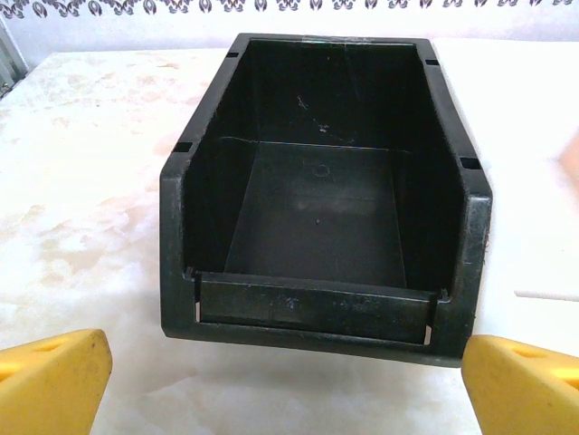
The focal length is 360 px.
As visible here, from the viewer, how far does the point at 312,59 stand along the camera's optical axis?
22.5 cm

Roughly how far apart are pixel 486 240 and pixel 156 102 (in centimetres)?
29.9

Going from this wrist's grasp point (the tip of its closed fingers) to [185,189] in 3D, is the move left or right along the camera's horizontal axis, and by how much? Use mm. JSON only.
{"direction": "left", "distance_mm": 39}

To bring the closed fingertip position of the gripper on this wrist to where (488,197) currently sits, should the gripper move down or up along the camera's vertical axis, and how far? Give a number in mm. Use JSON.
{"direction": "up", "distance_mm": 42}

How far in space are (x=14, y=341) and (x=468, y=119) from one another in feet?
1.126

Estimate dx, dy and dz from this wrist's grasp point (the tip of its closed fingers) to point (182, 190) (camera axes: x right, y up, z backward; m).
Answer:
(-0.039, 0.046, -0.042)

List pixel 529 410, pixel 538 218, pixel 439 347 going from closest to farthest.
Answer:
1. pixel 529 410
2. pixel 439 347
3. pixel 538 218

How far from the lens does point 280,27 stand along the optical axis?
1.303 feet

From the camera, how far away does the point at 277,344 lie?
144mm

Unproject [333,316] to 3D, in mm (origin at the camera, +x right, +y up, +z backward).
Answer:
(19, -37, -138)

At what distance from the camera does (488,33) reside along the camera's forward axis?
403 millimetres

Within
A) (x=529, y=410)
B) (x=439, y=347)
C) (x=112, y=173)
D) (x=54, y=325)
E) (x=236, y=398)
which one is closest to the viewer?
(x=529, y=410)

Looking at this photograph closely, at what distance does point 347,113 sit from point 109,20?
1.028ft

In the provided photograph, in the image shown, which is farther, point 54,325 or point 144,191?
point 144,191

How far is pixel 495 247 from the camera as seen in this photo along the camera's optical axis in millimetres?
204

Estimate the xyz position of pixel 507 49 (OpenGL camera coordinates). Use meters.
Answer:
(0.248, 0.190, -0.391)

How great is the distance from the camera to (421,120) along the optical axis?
189 mm

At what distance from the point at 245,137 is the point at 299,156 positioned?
49mm

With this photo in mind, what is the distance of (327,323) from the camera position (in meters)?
0.138

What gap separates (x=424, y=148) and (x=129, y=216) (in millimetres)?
181

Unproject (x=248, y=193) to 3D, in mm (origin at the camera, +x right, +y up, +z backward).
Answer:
(-23, 18, -237)

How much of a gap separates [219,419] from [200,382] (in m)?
0.018

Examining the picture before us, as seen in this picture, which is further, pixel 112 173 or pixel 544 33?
pixel 544 33

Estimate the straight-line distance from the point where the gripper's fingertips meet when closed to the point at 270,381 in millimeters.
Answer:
74

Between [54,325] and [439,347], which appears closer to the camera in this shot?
[439,347]

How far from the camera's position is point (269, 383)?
6.18 inches

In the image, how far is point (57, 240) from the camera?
0.217 metres
